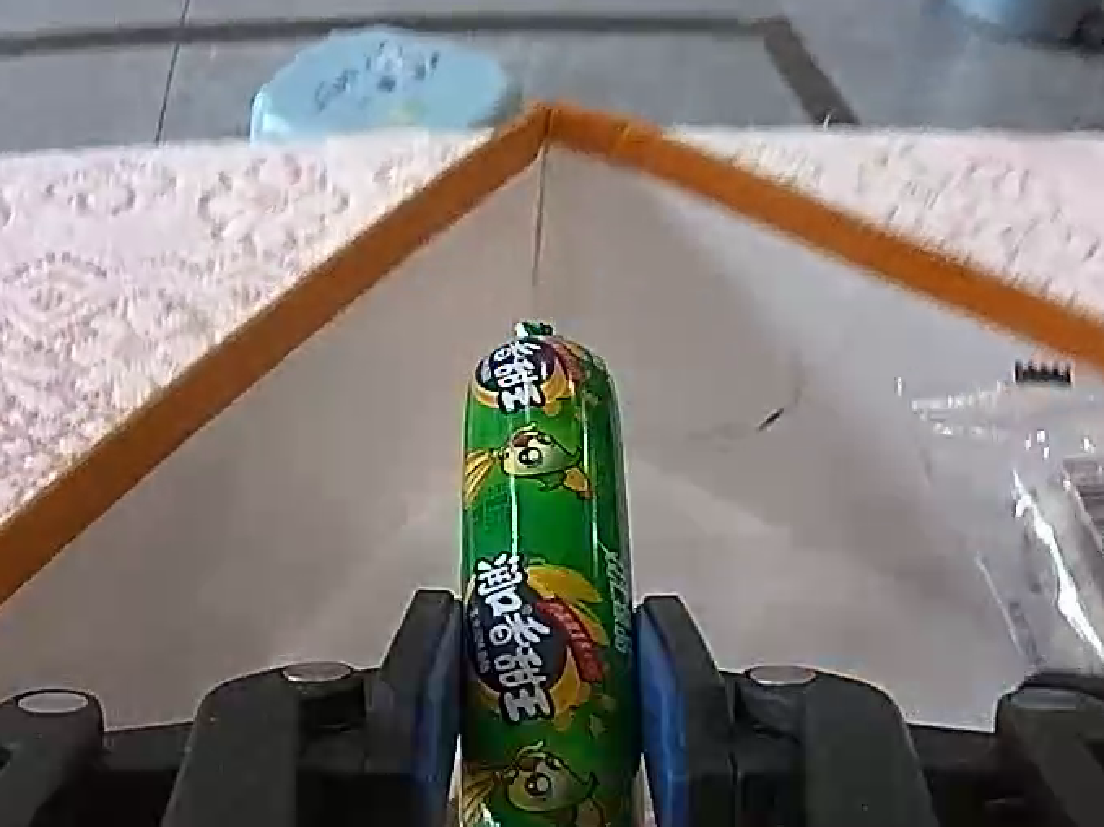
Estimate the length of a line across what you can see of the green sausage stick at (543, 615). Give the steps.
Real size: about 1.9 cm
Opposite edges: (464, 615), (631, 615)
Size in pixels = 631 - 464 = 167 px
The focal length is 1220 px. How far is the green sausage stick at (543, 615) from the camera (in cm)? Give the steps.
Distance from the camera = focal length * real size / size in pixels = 1220 * 1.9 / 167 = 13.9 cm
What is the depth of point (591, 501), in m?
0.146
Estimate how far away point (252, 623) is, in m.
0.288
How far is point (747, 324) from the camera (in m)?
0.322
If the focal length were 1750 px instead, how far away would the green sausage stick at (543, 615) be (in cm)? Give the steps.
Distance from the camera = focal length * real size / size in pixels = 1750 * 1.9 / 167 = 19.9 cm
